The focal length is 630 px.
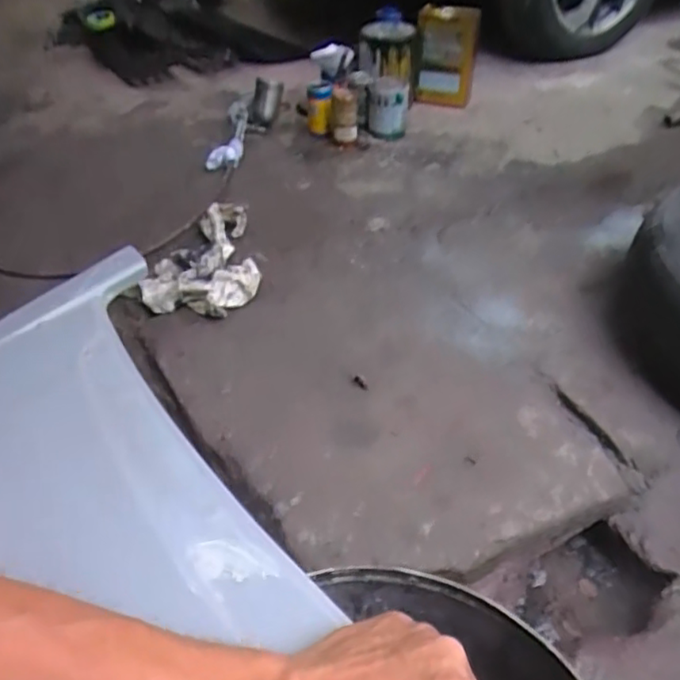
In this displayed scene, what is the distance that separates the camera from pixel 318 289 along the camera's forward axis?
3.830 feet

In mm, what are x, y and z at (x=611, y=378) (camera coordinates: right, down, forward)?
(435, 62, 1002)

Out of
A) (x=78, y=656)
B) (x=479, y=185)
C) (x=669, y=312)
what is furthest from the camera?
(x=479, y=185)

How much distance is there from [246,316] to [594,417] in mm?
606

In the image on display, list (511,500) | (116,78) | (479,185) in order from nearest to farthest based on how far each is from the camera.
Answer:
(511,500) → (479,185) → (116,78)

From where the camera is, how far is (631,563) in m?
0.897

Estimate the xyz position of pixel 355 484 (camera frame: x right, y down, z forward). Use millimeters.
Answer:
(21, 199, 860)

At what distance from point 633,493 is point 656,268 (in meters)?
0.350

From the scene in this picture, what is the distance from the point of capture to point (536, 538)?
2.766 feet

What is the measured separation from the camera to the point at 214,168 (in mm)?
1578

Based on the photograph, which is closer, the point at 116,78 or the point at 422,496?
the point at 422,496

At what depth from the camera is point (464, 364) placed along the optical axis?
102.6 centimetres

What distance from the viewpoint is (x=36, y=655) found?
10.68 inches

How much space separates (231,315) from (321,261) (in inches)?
8.36

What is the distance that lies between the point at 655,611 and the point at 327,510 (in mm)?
438

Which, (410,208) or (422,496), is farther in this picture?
(410,208)

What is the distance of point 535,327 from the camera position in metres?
1.097

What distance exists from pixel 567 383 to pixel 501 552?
319mm

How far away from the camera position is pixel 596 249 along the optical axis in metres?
1.257

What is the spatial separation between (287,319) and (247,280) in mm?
102

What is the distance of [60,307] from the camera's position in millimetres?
635

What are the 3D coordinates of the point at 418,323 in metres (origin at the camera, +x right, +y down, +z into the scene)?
(0.139, -0.029, 1.104)

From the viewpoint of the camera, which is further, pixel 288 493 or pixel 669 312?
pixel 669 312
